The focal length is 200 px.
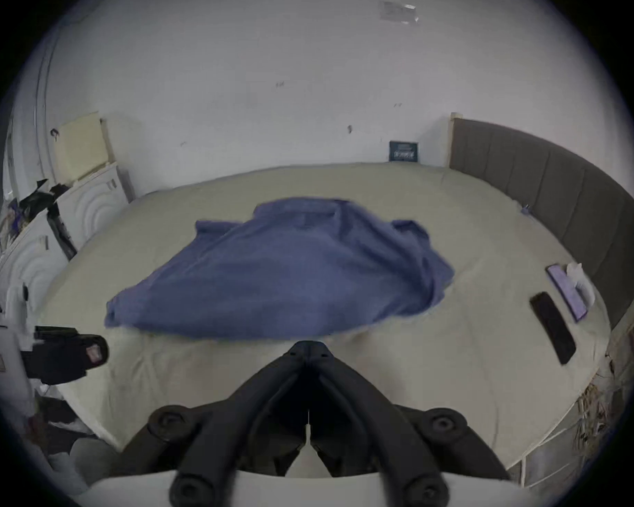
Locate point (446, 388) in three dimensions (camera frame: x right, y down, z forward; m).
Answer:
(0.142, 0.144, 0.147)

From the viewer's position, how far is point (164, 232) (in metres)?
0.47

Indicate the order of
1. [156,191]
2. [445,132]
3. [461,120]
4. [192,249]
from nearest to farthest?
[192,249], [461,120], [445,132], [156,191]

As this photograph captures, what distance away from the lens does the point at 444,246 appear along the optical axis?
329 millimetres

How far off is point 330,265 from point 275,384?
234 millimetres

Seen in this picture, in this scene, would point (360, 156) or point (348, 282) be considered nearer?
point (348, 282)

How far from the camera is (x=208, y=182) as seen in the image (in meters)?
0.90

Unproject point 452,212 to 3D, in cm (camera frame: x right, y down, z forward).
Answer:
(35.8, -10.9, 43.2)

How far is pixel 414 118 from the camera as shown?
0.82 m

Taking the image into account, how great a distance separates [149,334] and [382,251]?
1.277 feet

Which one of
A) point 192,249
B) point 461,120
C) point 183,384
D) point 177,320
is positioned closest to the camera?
point 183,384

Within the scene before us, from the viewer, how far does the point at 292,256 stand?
12.22 inches

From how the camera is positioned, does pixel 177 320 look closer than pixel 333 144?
Yes

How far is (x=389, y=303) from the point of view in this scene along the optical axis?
23.4 cm

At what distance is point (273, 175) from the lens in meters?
0.81

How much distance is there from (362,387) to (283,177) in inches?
31.82

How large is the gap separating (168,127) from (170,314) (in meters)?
1.24

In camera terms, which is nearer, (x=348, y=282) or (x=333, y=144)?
(x=348, y=282)

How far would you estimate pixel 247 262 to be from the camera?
0.31 metres

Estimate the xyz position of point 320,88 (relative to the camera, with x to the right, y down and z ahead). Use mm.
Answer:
(21, -825, 757)

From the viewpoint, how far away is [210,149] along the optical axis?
0.92 m

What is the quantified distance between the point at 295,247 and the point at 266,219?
0.12 metres

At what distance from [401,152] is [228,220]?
97.1cm
